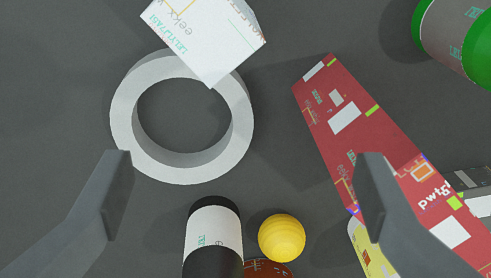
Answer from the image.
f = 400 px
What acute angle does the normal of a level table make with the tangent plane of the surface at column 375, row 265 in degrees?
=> 0
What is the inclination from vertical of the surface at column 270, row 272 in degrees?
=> 0
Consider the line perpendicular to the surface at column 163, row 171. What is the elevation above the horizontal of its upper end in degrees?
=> 90
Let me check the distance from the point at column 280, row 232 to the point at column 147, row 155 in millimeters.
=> 130
